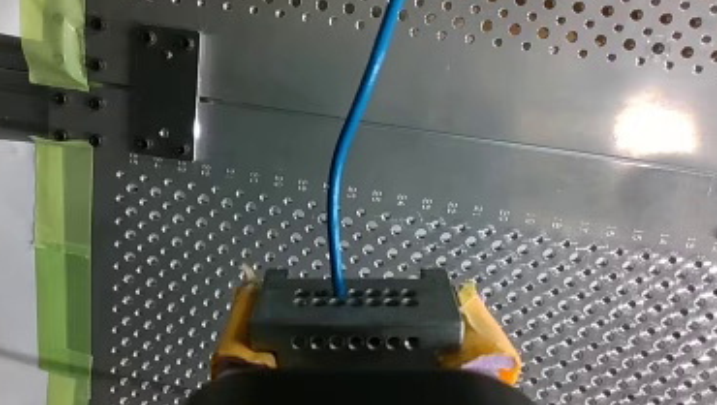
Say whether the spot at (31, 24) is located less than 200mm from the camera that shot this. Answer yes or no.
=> no
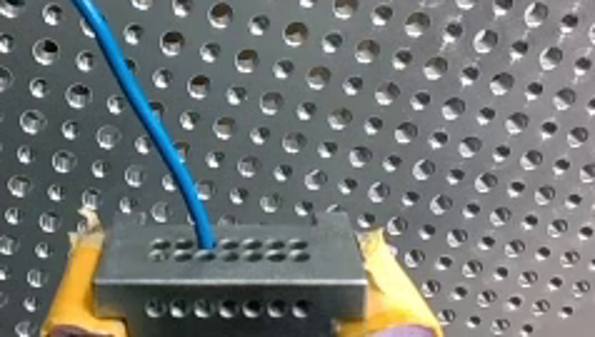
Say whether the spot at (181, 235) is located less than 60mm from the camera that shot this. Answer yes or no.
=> no
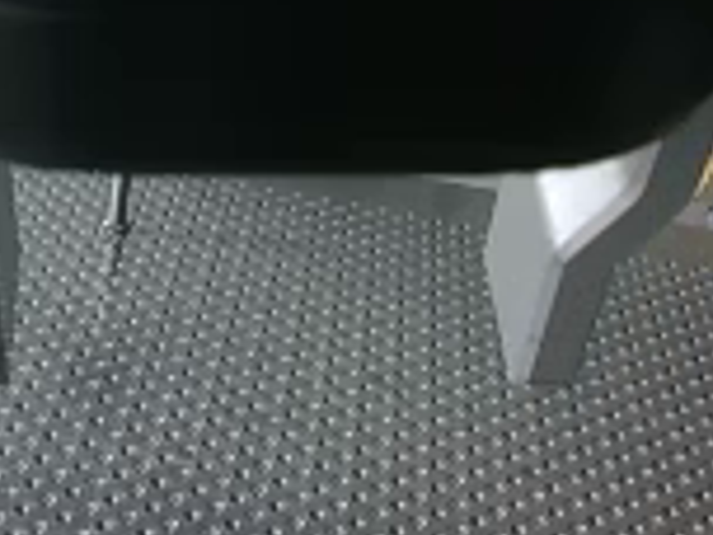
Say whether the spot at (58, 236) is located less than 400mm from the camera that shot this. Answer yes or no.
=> no
